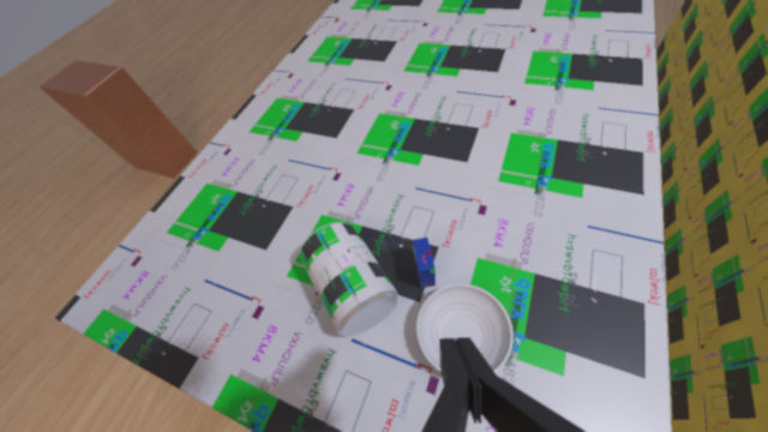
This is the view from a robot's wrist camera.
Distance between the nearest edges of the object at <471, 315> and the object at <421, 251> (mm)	15 mm
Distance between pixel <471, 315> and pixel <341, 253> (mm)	158 mm
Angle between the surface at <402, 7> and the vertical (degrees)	90°
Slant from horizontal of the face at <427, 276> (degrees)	90°
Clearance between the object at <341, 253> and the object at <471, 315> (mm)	26 mm
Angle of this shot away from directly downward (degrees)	34°
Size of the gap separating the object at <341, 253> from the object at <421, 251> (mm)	31 mm
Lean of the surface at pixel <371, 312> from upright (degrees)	0°
